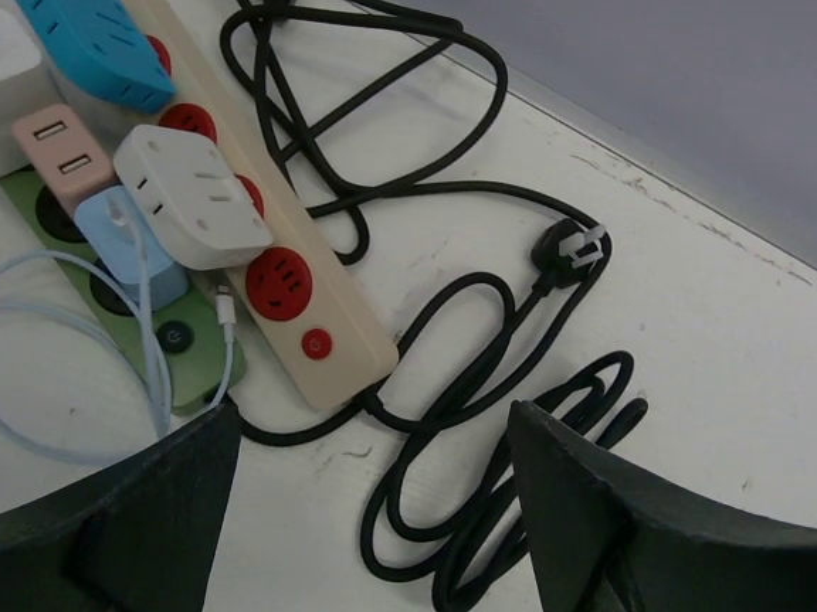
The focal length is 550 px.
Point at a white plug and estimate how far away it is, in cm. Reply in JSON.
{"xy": [200, 211], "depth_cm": 22.8}
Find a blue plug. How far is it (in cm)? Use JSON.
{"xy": [87, 30], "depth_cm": 23.0}
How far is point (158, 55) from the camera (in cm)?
27.8
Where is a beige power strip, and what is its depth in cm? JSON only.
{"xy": [319, 325], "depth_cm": 27.1}
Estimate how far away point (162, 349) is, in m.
0.258
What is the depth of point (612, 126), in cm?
40.5
